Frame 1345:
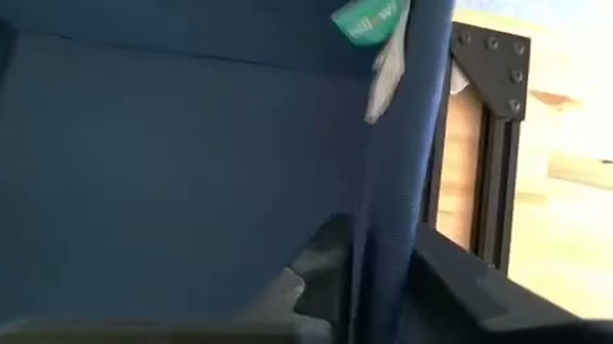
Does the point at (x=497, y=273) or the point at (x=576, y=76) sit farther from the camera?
point at (x=576, y=76)
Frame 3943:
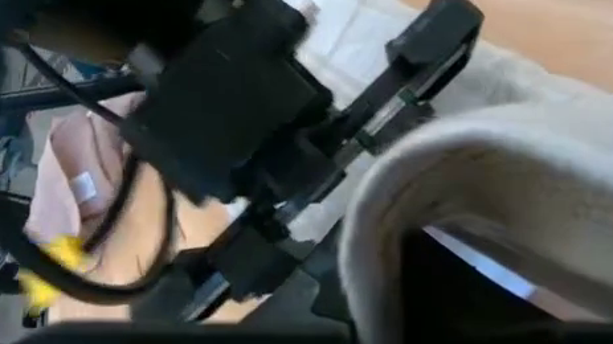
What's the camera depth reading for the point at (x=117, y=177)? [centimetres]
45.5
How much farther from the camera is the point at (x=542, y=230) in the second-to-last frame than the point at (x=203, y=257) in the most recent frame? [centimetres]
14.4
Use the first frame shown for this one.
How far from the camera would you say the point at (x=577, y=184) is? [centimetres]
32.3
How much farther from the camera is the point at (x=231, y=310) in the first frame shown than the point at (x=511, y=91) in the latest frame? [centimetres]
4.6
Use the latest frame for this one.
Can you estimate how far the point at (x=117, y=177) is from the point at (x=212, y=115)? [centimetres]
36.1
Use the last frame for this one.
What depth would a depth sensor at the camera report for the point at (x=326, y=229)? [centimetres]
24.9
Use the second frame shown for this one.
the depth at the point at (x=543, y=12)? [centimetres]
21.6
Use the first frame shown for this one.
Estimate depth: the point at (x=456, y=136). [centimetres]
30.2
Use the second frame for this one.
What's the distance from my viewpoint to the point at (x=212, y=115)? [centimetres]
13.4
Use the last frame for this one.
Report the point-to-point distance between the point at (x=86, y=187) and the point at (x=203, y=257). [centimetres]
31.8
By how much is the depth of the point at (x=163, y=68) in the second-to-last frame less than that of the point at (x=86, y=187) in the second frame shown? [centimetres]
16.0
